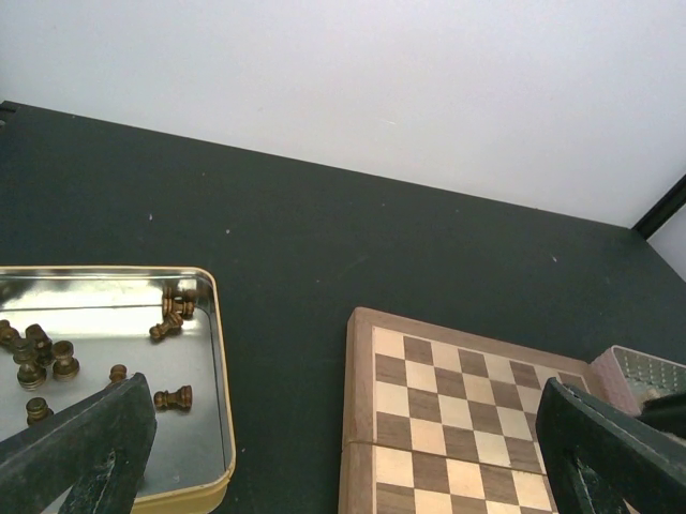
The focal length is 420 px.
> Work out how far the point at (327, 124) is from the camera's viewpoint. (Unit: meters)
0.652m
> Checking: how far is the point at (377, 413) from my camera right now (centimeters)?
35.3cm
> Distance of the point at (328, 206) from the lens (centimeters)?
59.3cm
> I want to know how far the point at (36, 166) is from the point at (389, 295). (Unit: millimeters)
432mm
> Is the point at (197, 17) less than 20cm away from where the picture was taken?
no
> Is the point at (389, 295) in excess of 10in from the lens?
yes
